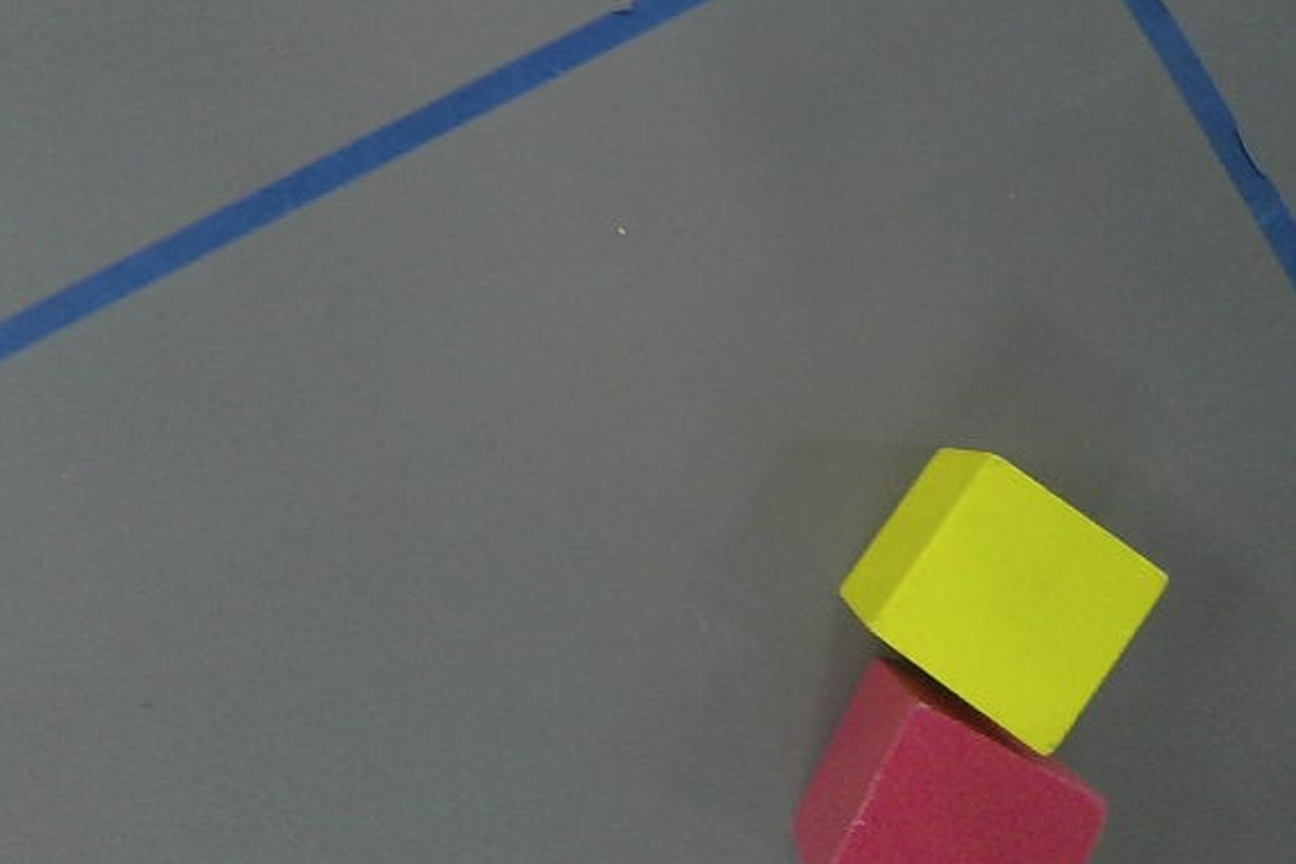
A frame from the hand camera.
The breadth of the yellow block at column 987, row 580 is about 5.9 cm.
